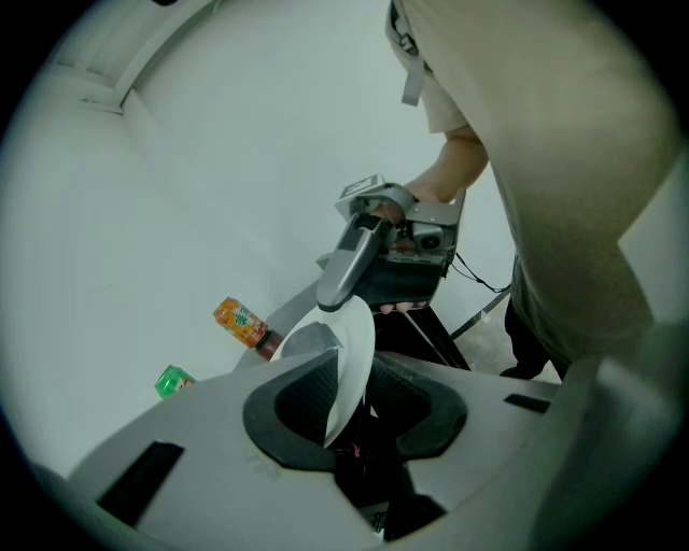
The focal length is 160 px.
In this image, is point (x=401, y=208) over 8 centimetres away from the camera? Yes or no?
yes
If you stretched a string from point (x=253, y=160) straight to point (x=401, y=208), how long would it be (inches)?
26.2
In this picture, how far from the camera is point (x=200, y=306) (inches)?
15.5
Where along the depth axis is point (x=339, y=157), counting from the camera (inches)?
21.2
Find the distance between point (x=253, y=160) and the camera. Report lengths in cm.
50.3
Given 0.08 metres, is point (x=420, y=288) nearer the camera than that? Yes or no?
no
